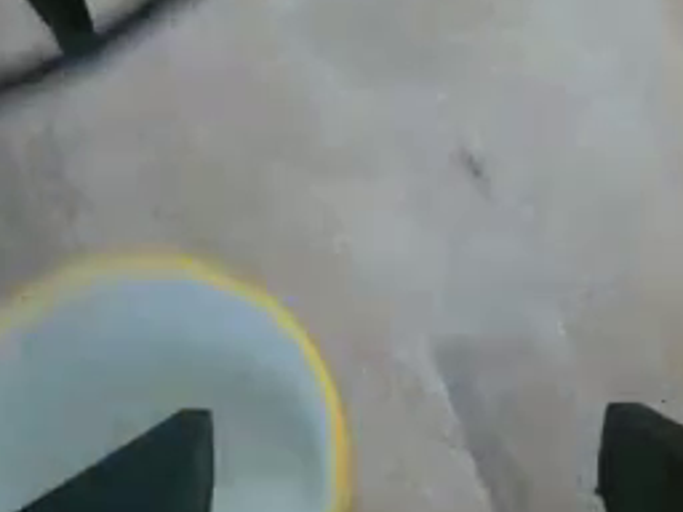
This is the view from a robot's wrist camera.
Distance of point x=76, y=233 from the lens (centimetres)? 30.7 centimetres
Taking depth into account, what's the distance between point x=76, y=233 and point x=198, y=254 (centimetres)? 4.6 centimetres
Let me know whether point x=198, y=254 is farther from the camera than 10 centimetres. yes
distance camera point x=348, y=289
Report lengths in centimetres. 29.2 centimetres
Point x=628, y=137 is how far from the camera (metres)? 0.311 metres
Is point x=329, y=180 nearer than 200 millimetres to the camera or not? no
